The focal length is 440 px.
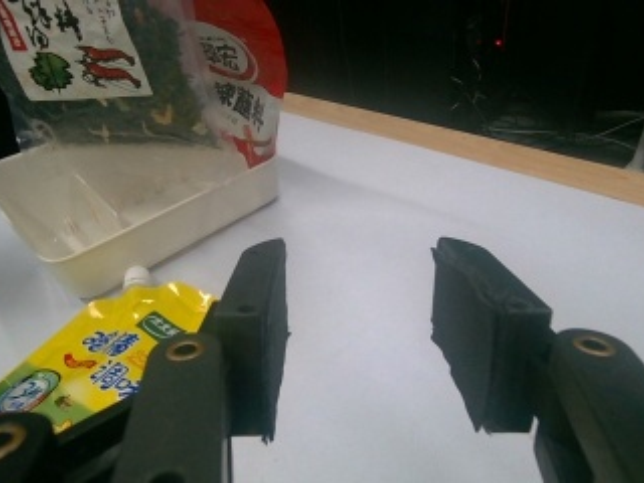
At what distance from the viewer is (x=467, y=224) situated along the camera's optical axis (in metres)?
0.382

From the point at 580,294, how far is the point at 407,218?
152mm

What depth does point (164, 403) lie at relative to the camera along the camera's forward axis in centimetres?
5.7

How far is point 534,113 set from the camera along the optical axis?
1906mm

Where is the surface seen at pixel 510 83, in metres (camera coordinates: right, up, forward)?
(0.845, 0.711, 1.955)

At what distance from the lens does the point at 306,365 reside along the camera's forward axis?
28.8 cm

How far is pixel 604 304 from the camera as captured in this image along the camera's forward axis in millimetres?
297

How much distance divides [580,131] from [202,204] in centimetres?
186.8

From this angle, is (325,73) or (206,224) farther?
(325,73)

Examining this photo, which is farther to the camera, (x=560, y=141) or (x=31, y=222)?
(x=560, y=141)

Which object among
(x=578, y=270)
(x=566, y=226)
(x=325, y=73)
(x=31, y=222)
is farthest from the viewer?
(x=325, y=73)

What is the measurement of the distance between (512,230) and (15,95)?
16.09 inches

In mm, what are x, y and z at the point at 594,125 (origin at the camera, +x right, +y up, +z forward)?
(1126, 478, 1792)

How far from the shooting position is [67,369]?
0.289m

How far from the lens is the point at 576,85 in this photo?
5.399 ft

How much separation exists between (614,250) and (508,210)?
89mm

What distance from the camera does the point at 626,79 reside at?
1.705 m
